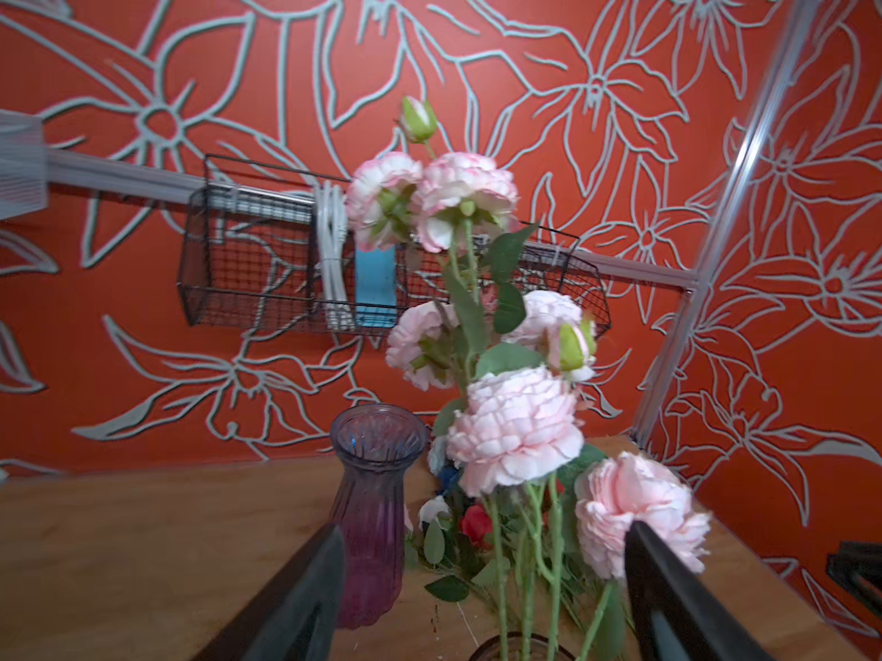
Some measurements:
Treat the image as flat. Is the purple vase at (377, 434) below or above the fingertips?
above
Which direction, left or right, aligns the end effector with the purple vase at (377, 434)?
left
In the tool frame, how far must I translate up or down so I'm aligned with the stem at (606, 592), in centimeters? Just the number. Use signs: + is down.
16.3
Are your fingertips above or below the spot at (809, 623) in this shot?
above
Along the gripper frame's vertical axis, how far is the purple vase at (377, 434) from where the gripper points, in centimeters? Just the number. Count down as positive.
20.2
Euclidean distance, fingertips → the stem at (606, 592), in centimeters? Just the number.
20.0
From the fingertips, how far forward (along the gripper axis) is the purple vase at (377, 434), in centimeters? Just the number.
26.5
